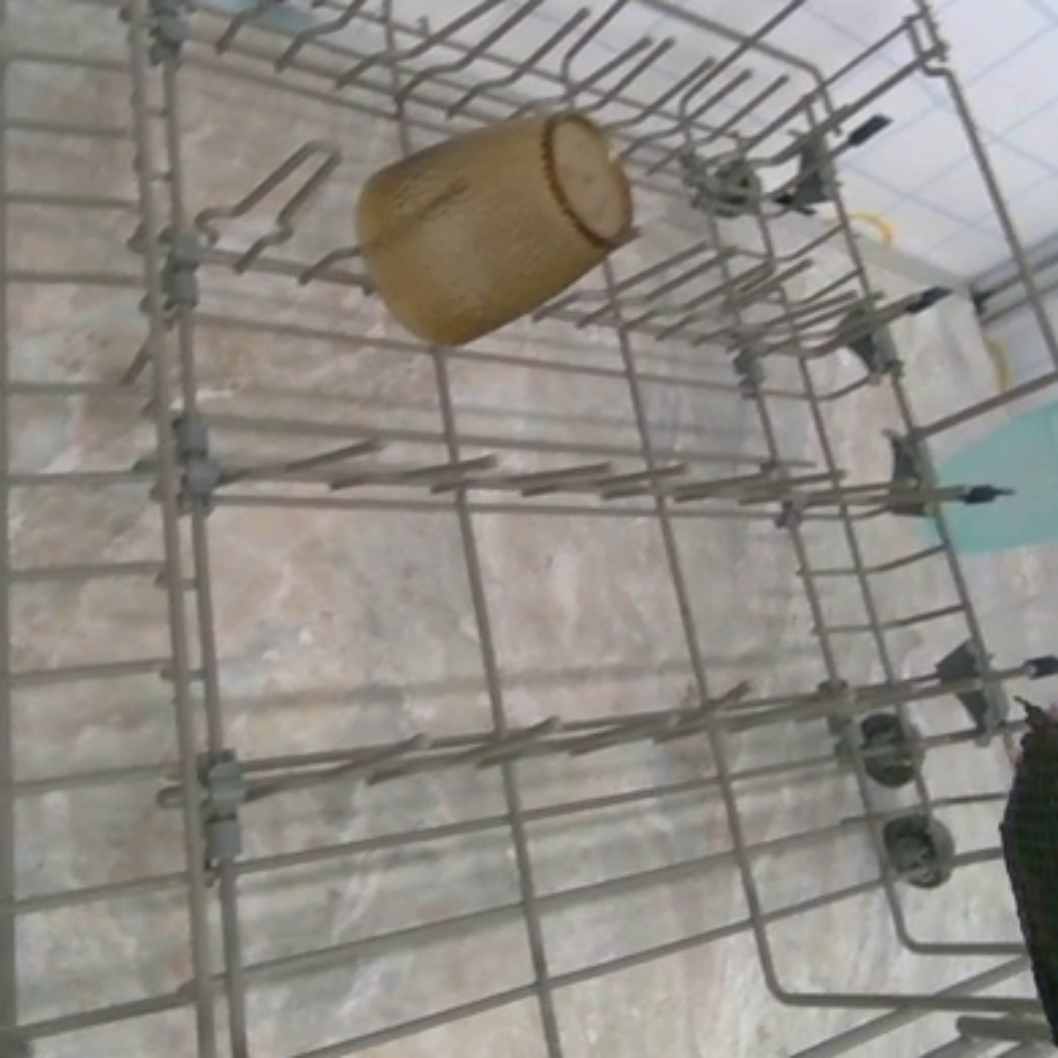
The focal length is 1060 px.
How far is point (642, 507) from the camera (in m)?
0.522
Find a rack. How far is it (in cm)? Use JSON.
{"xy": [485, 699], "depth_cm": 42.7}
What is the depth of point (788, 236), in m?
0.713
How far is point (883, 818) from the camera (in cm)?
50.8
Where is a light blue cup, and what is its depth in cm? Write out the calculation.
Position in the image: (1035, 455)
Opposite edges: (994, 431), (1036, 543)
Size in the image = √((1036 - 994)² + (543 - 431)²) = 120 px
True size ≈ 6.9 cm
Depth = focal length · true size / size in the image = 1060 · 6.9 / 120 = 61.0 cm
